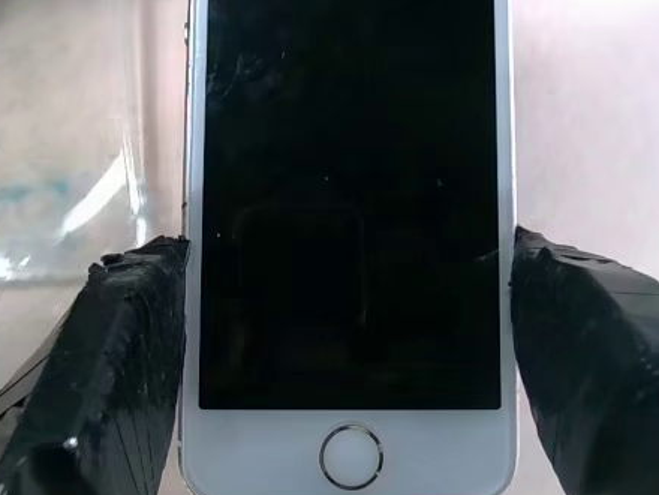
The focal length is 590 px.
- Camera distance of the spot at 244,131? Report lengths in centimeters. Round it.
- Around 9cm.
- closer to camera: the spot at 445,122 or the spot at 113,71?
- It looks like the spot at 445,122 is nearer.
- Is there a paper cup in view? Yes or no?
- No.
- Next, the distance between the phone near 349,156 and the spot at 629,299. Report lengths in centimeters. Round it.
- My estimate is 4cm.
